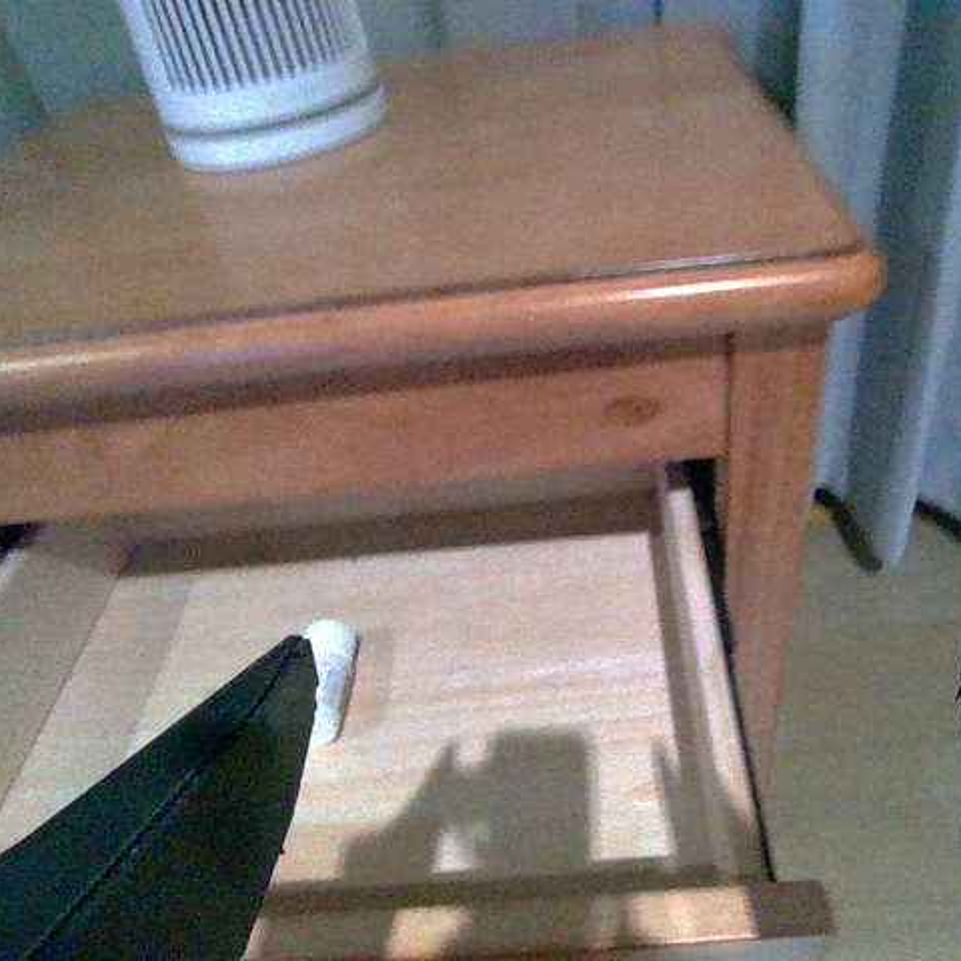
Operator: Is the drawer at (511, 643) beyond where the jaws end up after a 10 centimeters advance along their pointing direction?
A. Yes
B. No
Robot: A
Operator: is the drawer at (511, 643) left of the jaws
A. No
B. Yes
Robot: B
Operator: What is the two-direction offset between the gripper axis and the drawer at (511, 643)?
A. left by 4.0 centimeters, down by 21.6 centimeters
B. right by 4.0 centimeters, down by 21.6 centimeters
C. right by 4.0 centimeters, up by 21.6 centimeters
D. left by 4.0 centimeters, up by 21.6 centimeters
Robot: A
